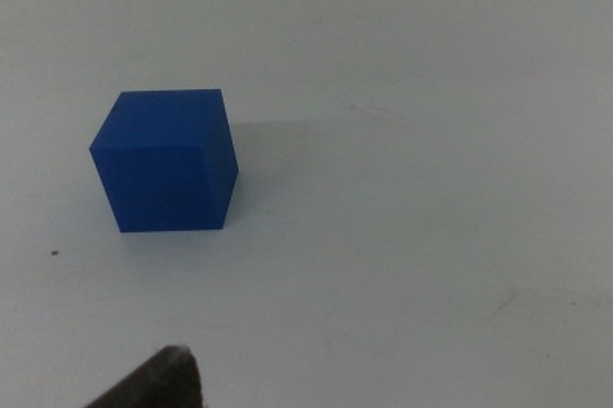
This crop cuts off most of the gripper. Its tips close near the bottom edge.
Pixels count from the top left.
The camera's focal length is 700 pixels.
how far the blue cube from gripper fingers
Answer:
About 9.1 inches straight-line.
